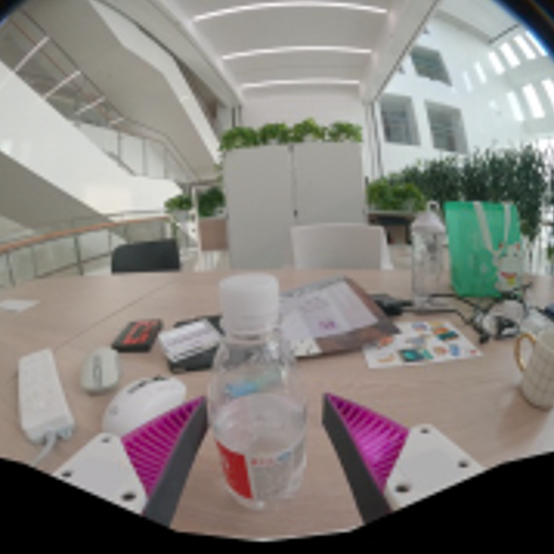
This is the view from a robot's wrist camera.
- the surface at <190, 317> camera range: 22.6 inches
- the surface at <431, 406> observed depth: 9.7 inches
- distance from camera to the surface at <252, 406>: 4.6 inches
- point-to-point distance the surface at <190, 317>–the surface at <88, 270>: 156.4 inches
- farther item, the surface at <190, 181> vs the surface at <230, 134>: the surface at <190, 181>
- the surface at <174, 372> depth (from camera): 13.8 inches
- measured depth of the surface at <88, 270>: 136.0 inches
